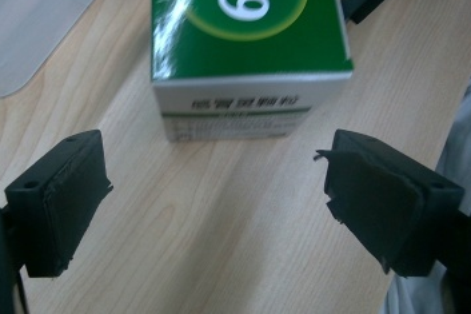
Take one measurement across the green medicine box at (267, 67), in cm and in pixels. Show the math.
True size ≈ 7.4 cm
Opposite edges: (152, 67), (351, 67)
Size in pixels = 351 - 152 = 199 px
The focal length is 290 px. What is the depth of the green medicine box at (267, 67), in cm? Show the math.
Depth = focal length * true size / size in pixels = 290 * 7.4 / 199 = 10.8 cm
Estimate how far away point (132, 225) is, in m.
0.166
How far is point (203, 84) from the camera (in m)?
0.108
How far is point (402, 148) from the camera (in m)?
0.176
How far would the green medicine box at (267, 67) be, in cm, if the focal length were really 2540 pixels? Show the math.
Depth = focal length * true size / size in pixels = 2540 * 7.4 / 199 = 94.5 cm
